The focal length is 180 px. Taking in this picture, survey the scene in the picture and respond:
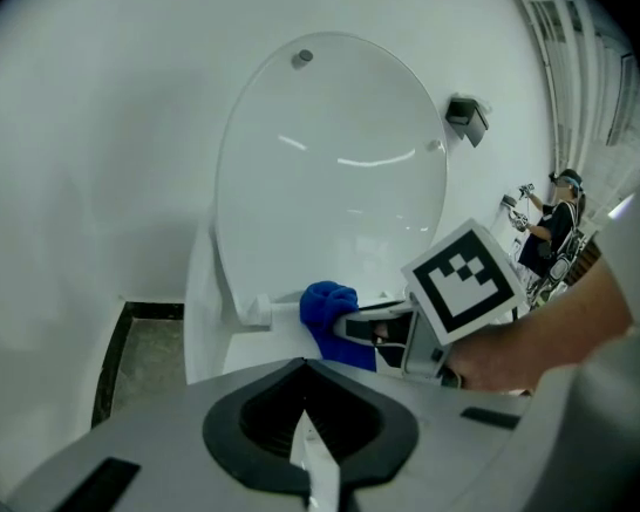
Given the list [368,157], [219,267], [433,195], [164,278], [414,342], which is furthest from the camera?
[164,278]

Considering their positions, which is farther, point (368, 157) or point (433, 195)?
point (433, 195)

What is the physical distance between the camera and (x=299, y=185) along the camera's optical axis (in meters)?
0.193

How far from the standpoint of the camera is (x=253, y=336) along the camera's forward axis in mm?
181

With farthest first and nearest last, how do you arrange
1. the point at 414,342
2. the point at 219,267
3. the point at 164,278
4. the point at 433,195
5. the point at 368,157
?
the point at 164,278
the point at 433,195
the point at 368,157
the point at 219,267
the point at 414,342

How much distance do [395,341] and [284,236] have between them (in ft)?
0.539

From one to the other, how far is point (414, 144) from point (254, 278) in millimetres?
316

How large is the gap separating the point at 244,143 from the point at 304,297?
182mm

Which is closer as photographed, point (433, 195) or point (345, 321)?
point (345, 321)

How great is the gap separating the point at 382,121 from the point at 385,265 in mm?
228

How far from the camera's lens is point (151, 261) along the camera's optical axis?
398 millimetres

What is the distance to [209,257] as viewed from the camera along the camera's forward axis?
0.164 m

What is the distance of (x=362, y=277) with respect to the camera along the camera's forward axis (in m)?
0.294

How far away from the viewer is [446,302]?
108 mm

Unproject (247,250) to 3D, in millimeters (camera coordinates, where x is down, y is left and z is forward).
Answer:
(-7, 79, 185)

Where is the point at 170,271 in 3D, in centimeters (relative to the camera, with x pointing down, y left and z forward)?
(3.9, 46.4, 44.1)

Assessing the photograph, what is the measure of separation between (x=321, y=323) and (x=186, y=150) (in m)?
0.471

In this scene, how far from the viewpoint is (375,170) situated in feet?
0.803

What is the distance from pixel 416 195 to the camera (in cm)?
28.3

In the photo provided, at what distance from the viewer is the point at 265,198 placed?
0.175 meters

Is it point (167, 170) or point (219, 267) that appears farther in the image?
point (167, 170)

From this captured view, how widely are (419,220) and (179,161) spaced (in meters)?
0.531

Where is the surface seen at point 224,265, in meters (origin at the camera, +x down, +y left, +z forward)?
(0.009, 0.102, 0.173)
